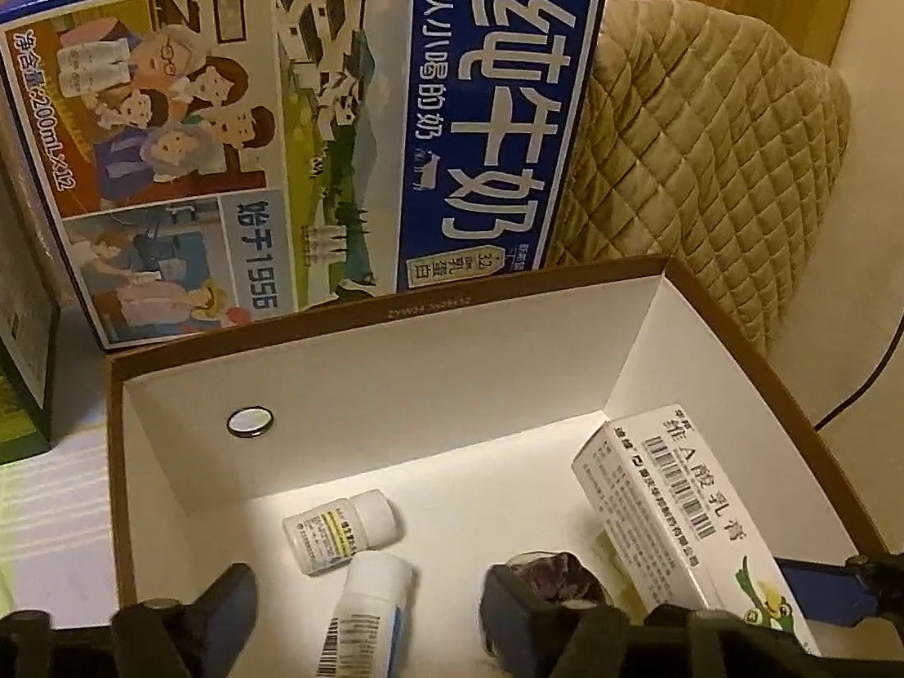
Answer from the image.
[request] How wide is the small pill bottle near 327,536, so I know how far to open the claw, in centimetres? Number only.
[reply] 2.6
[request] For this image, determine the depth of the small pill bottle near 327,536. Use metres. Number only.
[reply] 0.269
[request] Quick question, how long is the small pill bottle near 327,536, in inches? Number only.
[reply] 1.9
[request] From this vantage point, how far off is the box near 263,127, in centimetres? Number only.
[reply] 25.6
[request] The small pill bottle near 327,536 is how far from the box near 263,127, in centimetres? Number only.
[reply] 19.1
